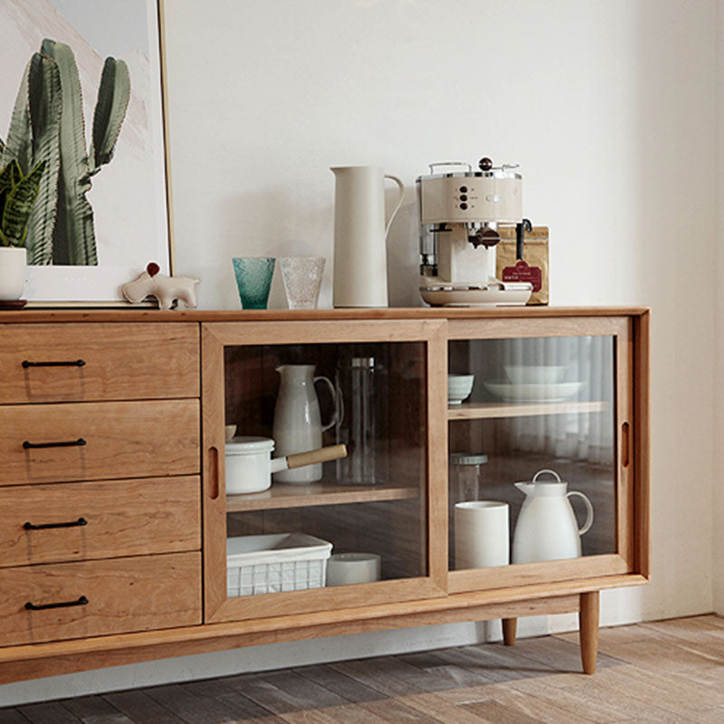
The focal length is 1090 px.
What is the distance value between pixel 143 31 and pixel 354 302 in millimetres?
758

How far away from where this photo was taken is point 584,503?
8.31ft

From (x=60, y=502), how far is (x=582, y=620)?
126cm

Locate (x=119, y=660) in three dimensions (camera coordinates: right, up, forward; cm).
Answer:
(-46, -56, 207)

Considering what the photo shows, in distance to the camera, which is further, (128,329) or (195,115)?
(195,115)

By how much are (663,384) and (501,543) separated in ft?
2.97

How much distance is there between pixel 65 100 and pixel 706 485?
2043mm

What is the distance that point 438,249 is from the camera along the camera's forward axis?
253 cm

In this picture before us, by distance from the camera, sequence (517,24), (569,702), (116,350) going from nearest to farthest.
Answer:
(116,350), (569,702), (517,24)

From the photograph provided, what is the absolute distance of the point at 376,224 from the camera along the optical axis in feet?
8.21

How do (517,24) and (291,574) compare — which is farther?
(517,24)

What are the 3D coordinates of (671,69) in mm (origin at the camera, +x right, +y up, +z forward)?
(861, 816, 3047)

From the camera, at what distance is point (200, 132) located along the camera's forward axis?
2.52 m

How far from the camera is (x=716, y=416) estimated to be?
3152 mm

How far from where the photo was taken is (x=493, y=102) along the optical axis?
2.84 metres

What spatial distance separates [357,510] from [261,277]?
0.56 m

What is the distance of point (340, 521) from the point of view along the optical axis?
7.49 ft

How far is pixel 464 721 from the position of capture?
7.49 feet

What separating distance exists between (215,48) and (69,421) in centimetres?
100

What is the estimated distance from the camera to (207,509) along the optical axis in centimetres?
212

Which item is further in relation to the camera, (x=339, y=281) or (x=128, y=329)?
(x=339, y=281)

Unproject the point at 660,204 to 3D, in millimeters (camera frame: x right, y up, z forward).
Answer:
(834, 439, 3059)

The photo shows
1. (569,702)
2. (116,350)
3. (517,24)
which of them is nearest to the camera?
(116,350)
